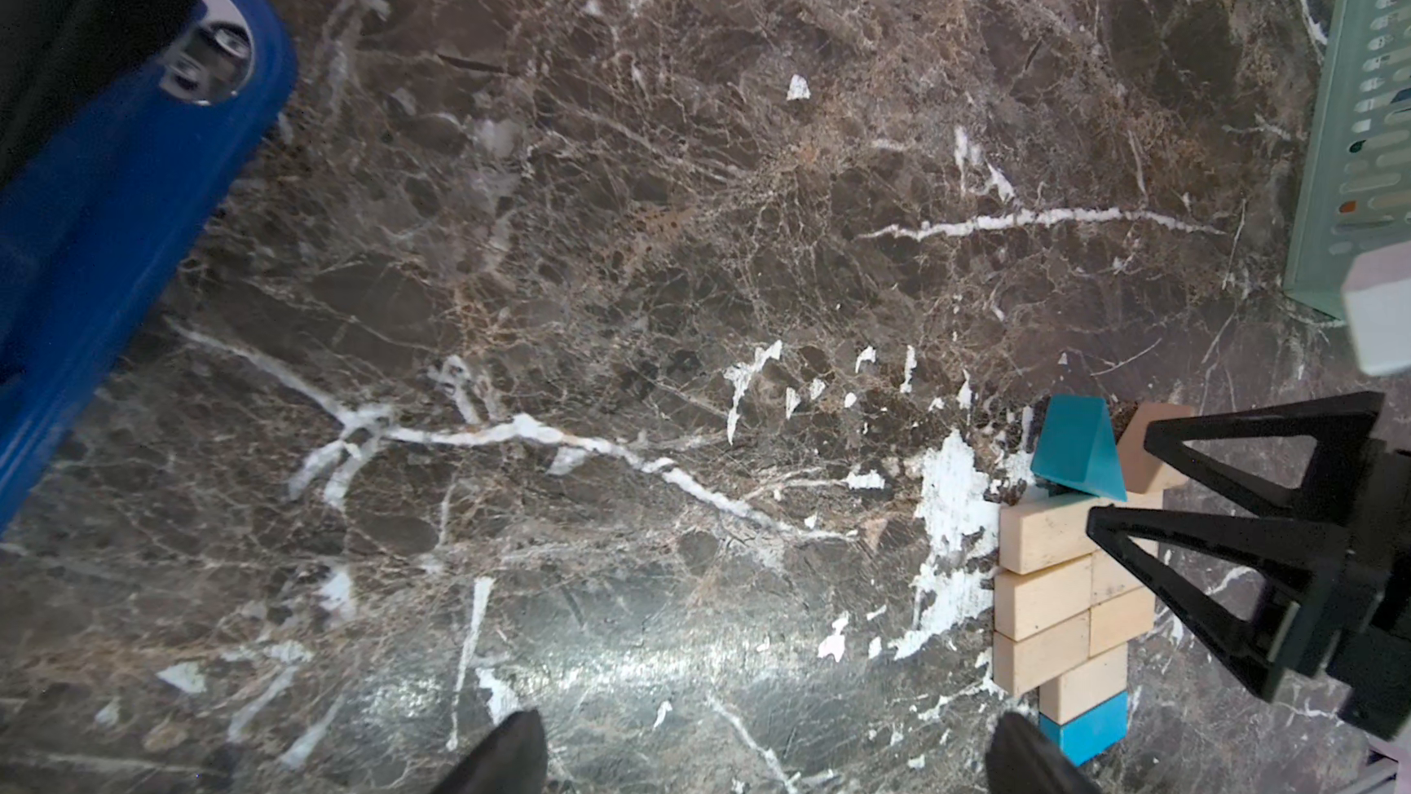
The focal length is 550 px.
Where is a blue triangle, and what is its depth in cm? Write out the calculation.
Pixel: (1073, 459)
Opposite edges: (1076, 489), (1102, 398)
Size in pixels = √((1102 − 1076)² + (489 − 398)²) = 95 px
True size ≈ 4.4 cm
Depth = focal length × true size / size in pixels = 550 × 4.4 / 95 = 25.5 cm
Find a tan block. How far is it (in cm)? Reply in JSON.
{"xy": [1051, 652], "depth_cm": 29.2}
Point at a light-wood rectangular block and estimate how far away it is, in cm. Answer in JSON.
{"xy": [1084, 686], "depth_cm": 30.8}
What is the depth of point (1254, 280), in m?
0.367
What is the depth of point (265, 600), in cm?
15.6
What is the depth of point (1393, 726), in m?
0.173
